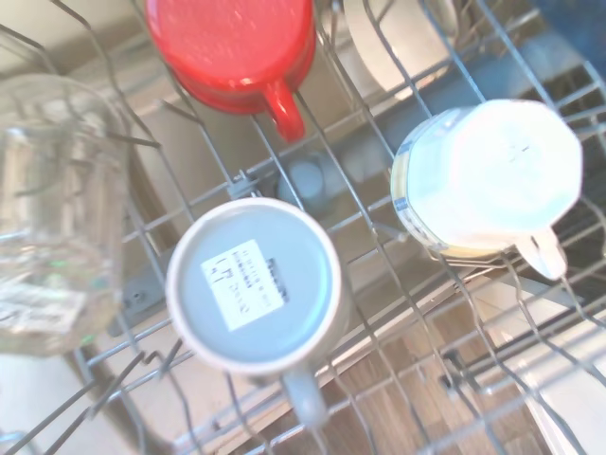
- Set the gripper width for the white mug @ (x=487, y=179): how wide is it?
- approximately 0.102 m
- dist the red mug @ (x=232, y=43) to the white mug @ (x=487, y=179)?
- approximately 0.138 m
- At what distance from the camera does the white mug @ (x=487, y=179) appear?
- approximately 0.258 m
